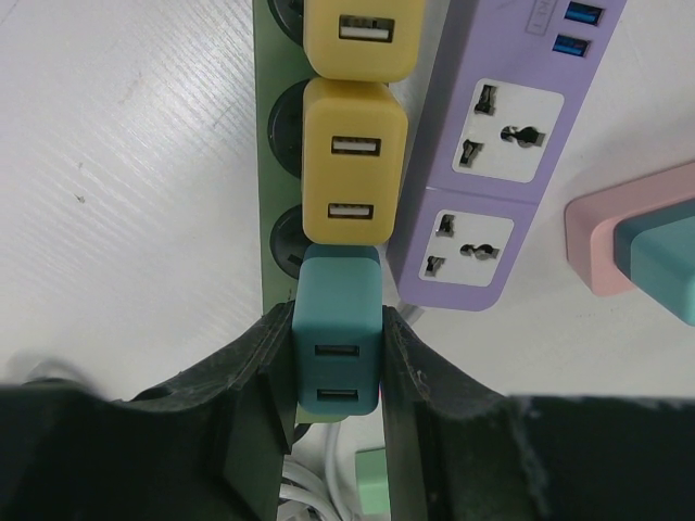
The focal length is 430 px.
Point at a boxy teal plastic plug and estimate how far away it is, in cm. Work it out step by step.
Location: (339, 319)
Edges: (292, 328), (381, 331)
Span in the image = sqrt((381 - 292)^2 + (331 - 328)^2) = 89 px
Physical span ≈ 2.5 cm
Distance from the camera = focal length * physical span / span in the image = 430 * 2.5 / 89 = 12.1 cm
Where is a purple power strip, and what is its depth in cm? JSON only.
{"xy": [497, 40], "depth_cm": 13.6}
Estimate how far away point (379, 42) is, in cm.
9.3
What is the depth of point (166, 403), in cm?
3.3
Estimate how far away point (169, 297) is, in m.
0.215
